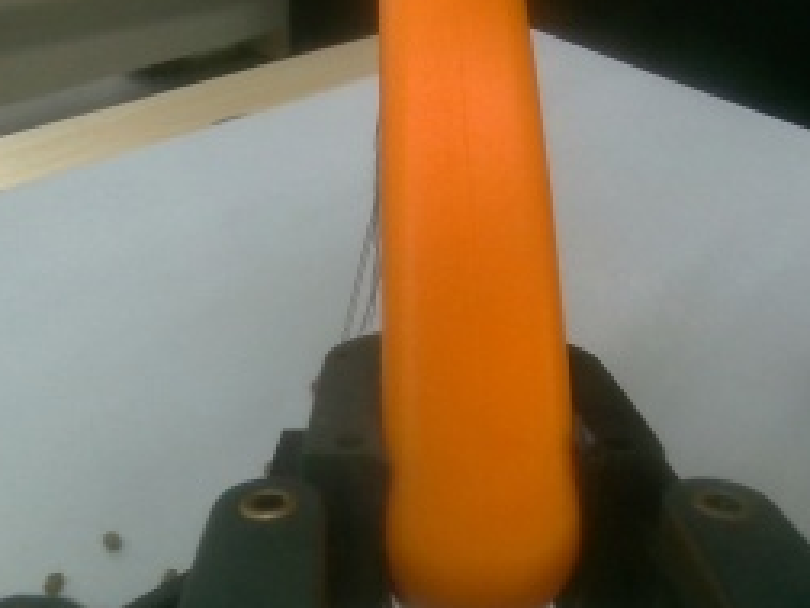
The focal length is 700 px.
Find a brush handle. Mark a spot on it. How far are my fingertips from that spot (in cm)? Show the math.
Where the fingertips would meet: at (453, 390), depth: about 11.2 cm
Brush handle: at (480, 519), depth: about 7.6 cm
Ahead = object depth - fingertip depth = 7.6 - 11.2 = -3.6 cm
Right of the fingertips: about 0.0 cm
Down from the fingertips: about 1.2 cm
Straight-line distance = sqrt(ahead^2 + right^2 + down^2) = sqrt((-3.6)^2 + 0.0^2 + 1.2^2) = 3.8 cm
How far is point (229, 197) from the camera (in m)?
0.336
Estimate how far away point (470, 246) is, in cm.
8.7
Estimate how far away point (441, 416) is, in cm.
8.0
